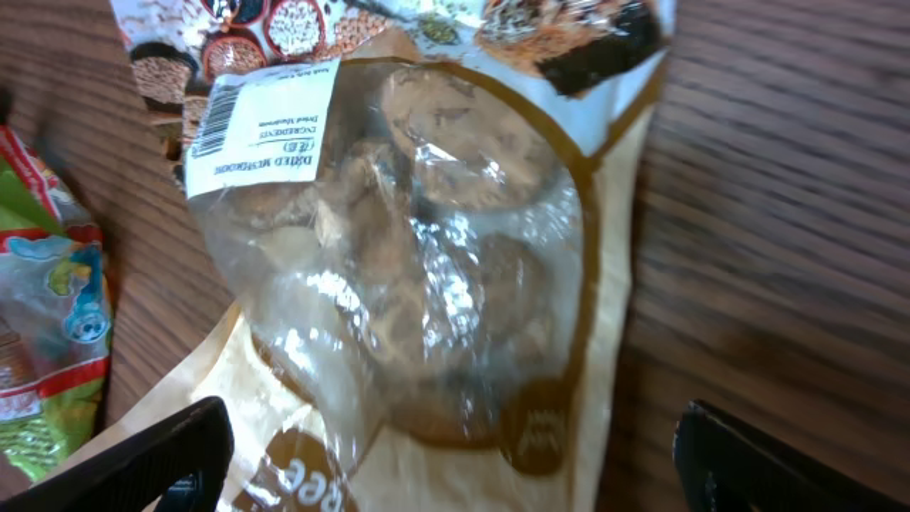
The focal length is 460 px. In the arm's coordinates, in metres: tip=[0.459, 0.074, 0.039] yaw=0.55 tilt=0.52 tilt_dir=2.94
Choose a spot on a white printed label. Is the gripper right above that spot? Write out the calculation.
White printed label: at (256, 131)
Spot straight below the gripper: (480, 390)
Gap right in the image ≈ -0.058 m
Gap up in the image ≈ 0.064 m
Image right, in the arm's axes = (cos(yaw), sin(yaw)) = (cos(0.55), sin(0.55)) = (0.853, 0.523)
Image up, in the arm's axes = (-sin(yaw), cos(yaw)) = (-0.523, 0.853)
Move = gap right × image right + gap up × image up = -0.058 × (0.853, 0.523) + 0.064 × (-0.523, 0.853) = (-0.083, 0.024) m
Goal = tip + move = (0.459, 0.074) + (-0.083, 0.024) = (0.376, 0.098) m
Length of the move = √((-0.083)² + 0.024²) = 0.086 m
Lined up (within 0.02 m)? 0.086 ≥ 0.02, so no
